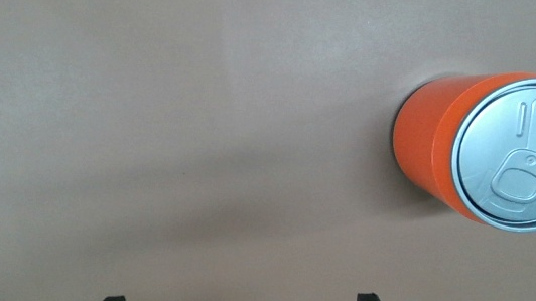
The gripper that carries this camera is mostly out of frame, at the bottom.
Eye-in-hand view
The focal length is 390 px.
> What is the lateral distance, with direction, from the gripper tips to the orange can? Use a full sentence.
Measured left/right from the fingertips, the orange can sits 25.5 cm right.
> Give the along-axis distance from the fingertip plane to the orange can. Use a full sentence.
The approach-axis offset between the TCP and the orange can is 25.4 cm.
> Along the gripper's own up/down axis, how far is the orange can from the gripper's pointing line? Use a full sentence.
According to the wrist camera, the orange can sits relative to the claw's center line at 4.6 cm up.
